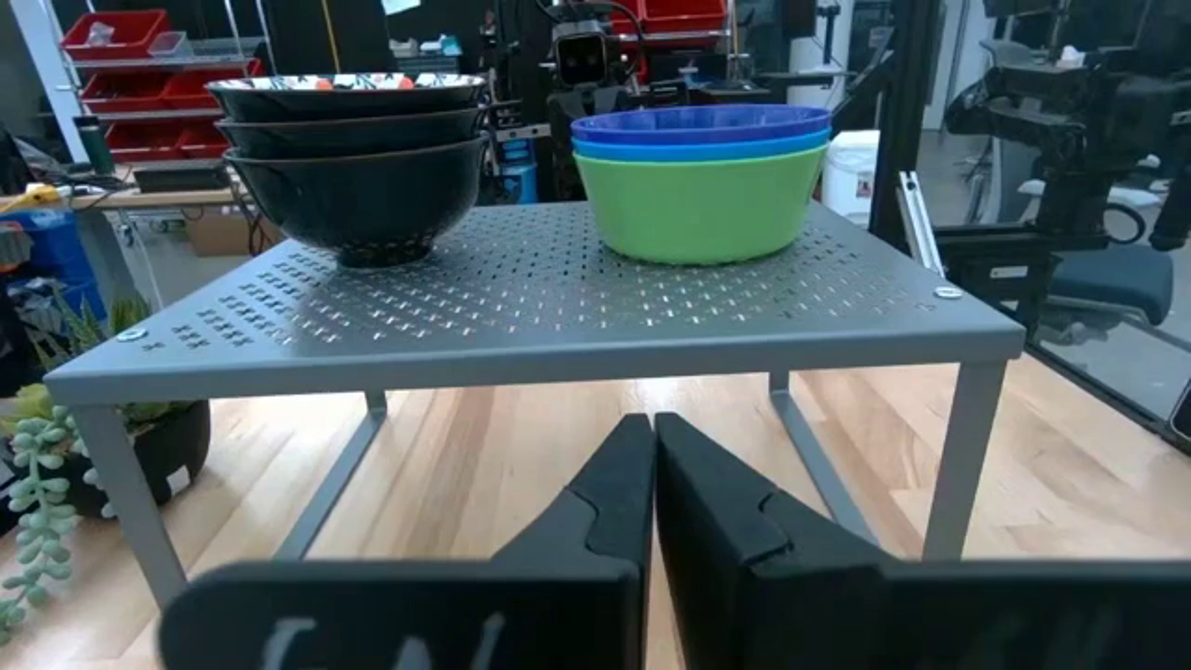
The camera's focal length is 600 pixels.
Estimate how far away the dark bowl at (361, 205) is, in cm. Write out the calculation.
True size ~ 9.1 cm
Edge pixels: (262, 210), (475, 200)
Apparent size = sqrt((475 - 262)**2 + (210 - 200)**2) = 213 px
Distance from the camera = focal length * true size / apparent size = 600 * 9.1 / 213 = 25.6 cm
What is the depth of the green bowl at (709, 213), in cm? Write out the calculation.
True size ~ 9.5 cm
Edge pixels: (594, 211), (808, 204)
Apparent size = sqrt((808 - 594)**2 + (211 - 204)**2) = 214 px
Distance from the camera = focal length * true size / apparent size = 600 * 9.5 / 214 = 26.6 cm
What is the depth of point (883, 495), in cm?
35.3
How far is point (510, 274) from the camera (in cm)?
26.9
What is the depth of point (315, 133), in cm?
22.5
